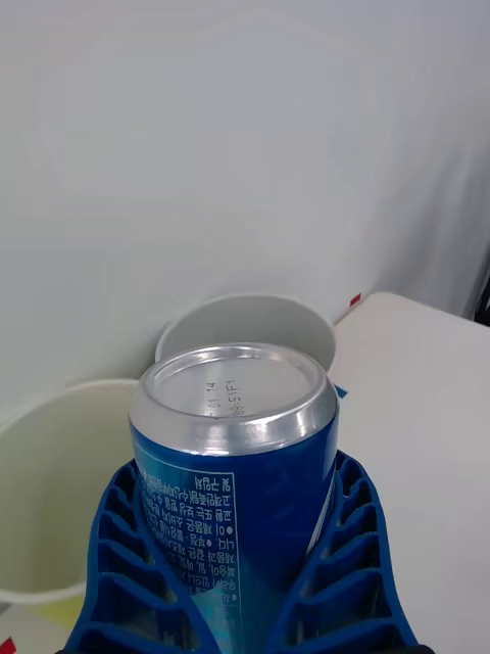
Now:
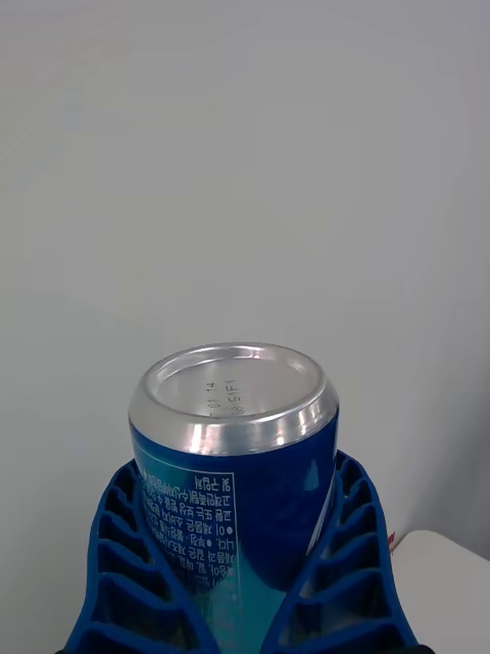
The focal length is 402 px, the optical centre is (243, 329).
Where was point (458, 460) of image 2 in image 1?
[413, 238]
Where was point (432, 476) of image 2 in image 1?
[389, 248]
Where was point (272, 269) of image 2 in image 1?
[262, 86]
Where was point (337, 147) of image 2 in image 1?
out of view
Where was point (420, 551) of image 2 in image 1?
[378, 298]
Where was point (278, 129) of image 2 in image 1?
out of view
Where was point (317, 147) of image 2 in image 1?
out of view
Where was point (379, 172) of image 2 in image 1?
out of view
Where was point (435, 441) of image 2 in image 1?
[391, 220]
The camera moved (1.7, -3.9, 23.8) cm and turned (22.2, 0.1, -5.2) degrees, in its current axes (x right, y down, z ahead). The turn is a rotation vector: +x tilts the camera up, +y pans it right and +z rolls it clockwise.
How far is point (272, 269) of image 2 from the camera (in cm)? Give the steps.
Same point in image 1: (262, 86)
Lens distortion: small
With the camera's turn undone = (262, 86) rotated by (-22.2, -0.1, 5.2) degrees = (271, 268)
Disparity in x = 271 - 272 = -1 px, too small to triangulate
Depth by eye ≈ 29.9 cm
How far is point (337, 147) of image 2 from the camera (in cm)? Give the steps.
Same point in image 1: out of view, so can't triangulate
Depth by eye ≈ 31.9 cm
